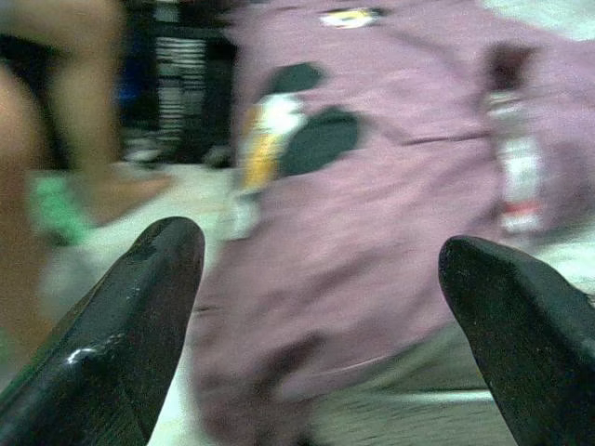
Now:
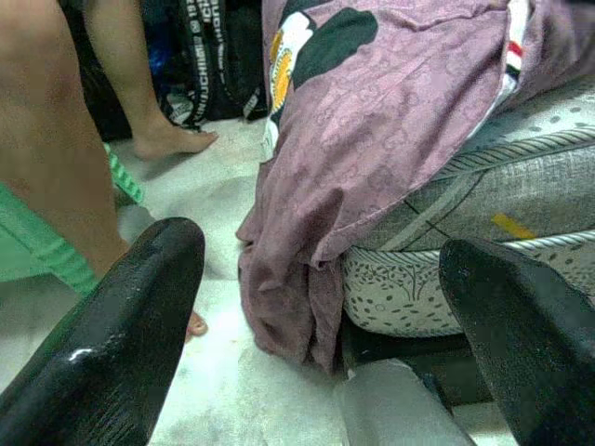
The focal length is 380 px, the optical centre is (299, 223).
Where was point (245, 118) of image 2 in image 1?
[209, 167]
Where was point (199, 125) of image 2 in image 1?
[158, 166]
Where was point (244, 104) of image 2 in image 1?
[209, 153]
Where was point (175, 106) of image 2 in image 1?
[135, 142]
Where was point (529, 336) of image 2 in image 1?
on the gripper
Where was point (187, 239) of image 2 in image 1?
on the gripper
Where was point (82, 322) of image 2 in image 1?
on the gripper
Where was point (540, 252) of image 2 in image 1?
hidden
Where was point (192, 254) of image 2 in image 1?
on the gripper
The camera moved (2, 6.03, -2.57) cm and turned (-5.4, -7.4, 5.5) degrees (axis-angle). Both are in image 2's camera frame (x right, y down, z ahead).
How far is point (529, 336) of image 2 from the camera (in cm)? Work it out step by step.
Same point in image 1: it moves with the camera, so can't triangulate
Depth ≈ 6.6 cm
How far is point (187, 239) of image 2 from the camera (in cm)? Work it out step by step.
Same point in image 1: it moves with the camera, so can't triangulate
Depth ≈ 8.8 cm
